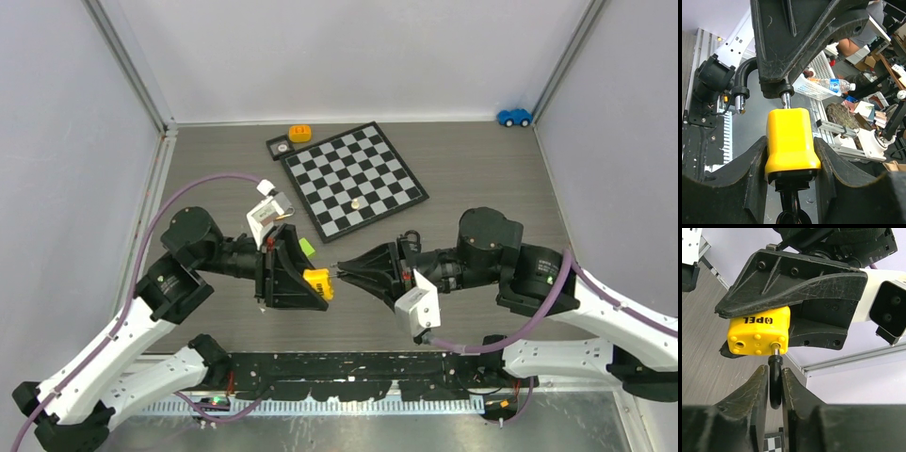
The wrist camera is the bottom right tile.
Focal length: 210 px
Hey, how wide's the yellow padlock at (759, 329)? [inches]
Maybe 1.7in.
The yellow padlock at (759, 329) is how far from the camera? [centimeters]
Its depth is about 14.8cm.
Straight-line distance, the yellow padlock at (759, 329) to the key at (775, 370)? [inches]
About 1.2in.
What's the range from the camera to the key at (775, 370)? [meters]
About 0.136m.
